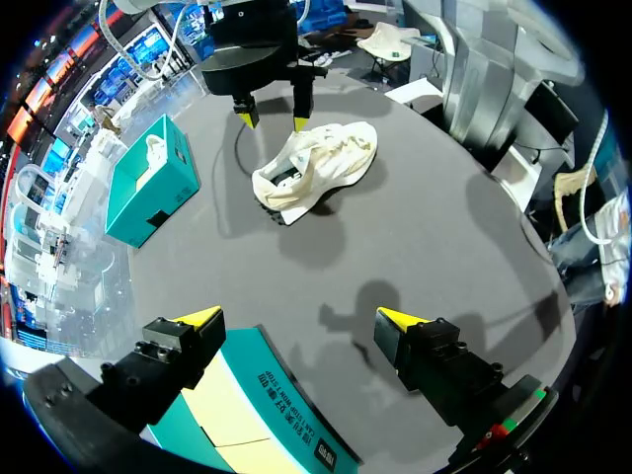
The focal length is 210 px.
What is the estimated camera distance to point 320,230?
0.39m

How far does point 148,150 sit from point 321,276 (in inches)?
27.10

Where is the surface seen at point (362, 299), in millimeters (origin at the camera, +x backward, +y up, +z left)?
(-334, -107, -90)

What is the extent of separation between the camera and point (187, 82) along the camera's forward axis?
3179mm

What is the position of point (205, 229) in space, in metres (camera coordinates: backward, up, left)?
(-0.458, 0.016, 0.247)

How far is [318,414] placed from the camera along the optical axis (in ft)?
0.89

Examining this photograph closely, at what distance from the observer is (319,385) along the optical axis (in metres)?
0.29

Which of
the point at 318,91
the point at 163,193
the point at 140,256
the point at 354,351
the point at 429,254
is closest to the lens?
the point at 354,351

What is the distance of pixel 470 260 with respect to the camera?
0.30 meters

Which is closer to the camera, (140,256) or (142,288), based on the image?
(142,288)

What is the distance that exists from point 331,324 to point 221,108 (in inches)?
32.46

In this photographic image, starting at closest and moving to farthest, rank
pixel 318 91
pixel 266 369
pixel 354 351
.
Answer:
pixel 266 369 < pixel 354 351 < pixel 318 91

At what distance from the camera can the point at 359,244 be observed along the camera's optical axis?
0.37m

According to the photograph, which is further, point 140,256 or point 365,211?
point 140,256

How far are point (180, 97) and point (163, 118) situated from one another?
12.483ft

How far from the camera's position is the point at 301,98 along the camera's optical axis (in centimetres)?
21.0

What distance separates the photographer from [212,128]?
61.2 cm

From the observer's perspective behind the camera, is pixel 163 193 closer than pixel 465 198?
No

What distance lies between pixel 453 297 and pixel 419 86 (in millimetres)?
1096

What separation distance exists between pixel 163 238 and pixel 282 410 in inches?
20.46

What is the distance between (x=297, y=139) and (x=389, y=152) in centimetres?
21.4

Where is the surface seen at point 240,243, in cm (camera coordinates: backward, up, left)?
(-42.3, -1.5, 14.4)

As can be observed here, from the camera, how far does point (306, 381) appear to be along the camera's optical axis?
301 millimetres
